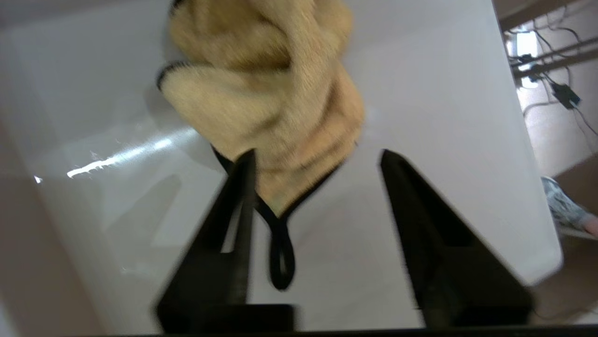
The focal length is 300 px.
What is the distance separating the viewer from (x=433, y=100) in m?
0.246

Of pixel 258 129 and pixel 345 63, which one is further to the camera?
pixel 345 63

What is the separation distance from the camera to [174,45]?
0.199 meters

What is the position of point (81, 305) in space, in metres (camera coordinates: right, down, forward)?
(-0.145, 0.090, 0.194)

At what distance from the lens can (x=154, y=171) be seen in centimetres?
20.3

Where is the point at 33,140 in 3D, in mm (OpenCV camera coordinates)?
(-170, -18, 188)

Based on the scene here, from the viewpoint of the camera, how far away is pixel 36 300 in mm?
166

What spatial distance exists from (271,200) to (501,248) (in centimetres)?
21.3

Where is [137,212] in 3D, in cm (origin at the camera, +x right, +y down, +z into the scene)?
(-11.1, 3.0, 20.2)

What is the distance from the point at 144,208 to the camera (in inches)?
7.99

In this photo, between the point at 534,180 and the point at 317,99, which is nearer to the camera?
the point at 317,99

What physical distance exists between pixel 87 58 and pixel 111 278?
0.479 feet

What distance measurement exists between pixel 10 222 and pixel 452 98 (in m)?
0.317

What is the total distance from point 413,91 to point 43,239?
11.06 inches

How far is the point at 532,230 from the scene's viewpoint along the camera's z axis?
0.884 ft

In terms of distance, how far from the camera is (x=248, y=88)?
17.8cm

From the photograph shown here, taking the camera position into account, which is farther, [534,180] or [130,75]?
[534,180]

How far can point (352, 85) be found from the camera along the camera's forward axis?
0.227 m

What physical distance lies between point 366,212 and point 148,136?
16.9 centimetres

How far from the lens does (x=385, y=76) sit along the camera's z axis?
0.237 meters

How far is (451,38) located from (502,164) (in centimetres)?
11.7
